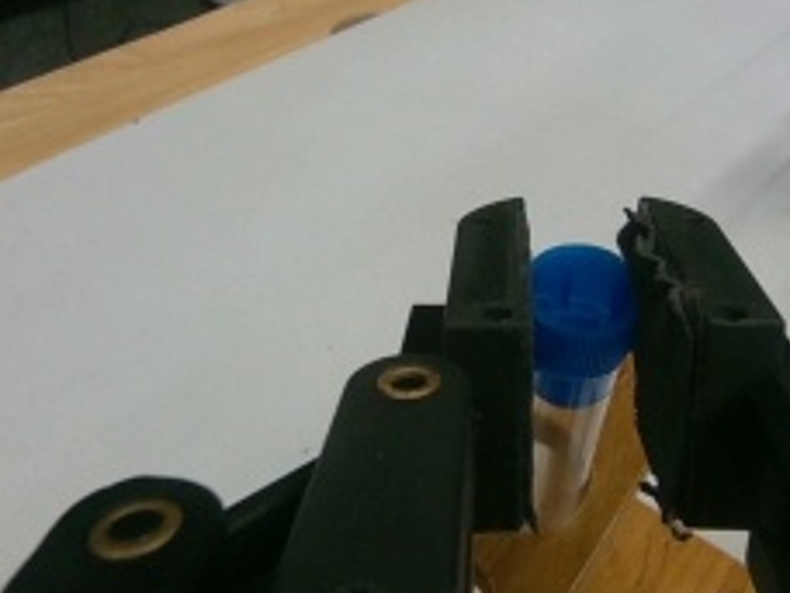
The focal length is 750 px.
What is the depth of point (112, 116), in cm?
36.5
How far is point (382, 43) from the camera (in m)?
0.39
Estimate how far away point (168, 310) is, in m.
0.26
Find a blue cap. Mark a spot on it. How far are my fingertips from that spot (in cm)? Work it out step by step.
Where the fingertips would meet: pixel (578, 283), depth ≈ 11.2 cm
Blue cap: pixel (576, 272), depth ≈ 9.0 cm
Ahead = object depth − fingertip depth = 9.0 − 11.2 = -2.2 cm
Right of the fingertips ≈ -0.2 cm
Down from the fingertips ≈ -0.3 cm
Straight-line distance = √(ahead² + right² + down²) = √((-2.2)² + (-0.2)² + (-0.3)²) = 2.2 cm
